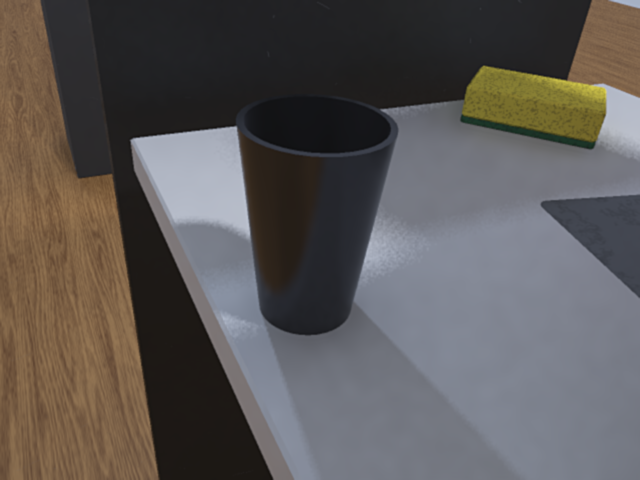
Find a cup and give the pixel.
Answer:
[312, 202]

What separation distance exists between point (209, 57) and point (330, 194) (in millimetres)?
319

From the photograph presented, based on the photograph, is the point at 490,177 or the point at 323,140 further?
the point at 490,177

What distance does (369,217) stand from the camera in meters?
0.235

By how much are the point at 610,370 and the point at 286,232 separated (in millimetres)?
162

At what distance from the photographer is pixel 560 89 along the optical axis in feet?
1.628

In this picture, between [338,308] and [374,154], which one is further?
[338,308]

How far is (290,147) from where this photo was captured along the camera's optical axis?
0.864ft

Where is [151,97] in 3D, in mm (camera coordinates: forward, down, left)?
(480, -121, 143)

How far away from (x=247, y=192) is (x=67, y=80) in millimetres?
1558

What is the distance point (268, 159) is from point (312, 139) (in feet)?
0.194

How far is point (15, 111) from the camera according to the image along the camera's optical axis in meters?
2.134

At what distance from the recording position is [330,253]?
0.233 meters

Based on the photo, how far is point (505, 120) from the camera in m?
0.488

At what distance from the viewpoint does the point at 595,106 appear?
18.28 inches

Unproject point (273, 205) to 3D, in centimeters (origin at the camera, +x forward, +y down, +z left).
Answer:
(22.2, -1.4, 1.8)

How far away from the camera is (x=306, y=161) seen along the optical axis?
0.204 m

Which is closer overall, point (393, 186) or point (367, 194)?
point (367, 194)
